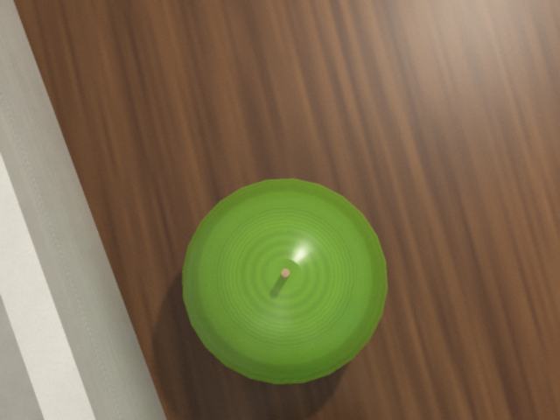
(1) Which has more distance from the camera: the spot at pixel (506, 357) or the spot at pixel (38, 274)?
1) the spot at pixel (38, 274)
2) the spot at pixel (506, 357)
Solution: 2
(2) Which has more distance from the camera: the spot at pixel (76, 371) or the spot at pixel (493, 243)?
1) the spot at pixel (76, 371)
2) the spot at pixel (493, 243)
Solution: 2
(3) Give the 3D distance separating the spot at pixel (106, 68) and the spot at pixel (1, 386).
1) 2.4 inches
2) 4.9 inches
3) 10.0 inches
Solution: 2
(4) The spot at pixel (76, 371) and the spot at pixel (238, 57): distance?
1) 1.4 inches
2) 6.7 inches
3) 3.1 inches
Solution: 2
(5) Work out how far the spot at pixel (238, 57) is from the camera's viewpoint.
1) 14.7 inches
2) 7.7 inches
3) 4.0 inches
Solution: 1
(6) Where along the depth axis is the spot at pixel (1, 386), counting from the camera?
1) 14.0 inches
2) 8.3 inches
Solution: 1
(7) Please estimate how far the spot at pixel (493, 243) lies from the spot at pixel (38, 274).
1) 7.3 inches
2) 5.0 inches
Solution: 1
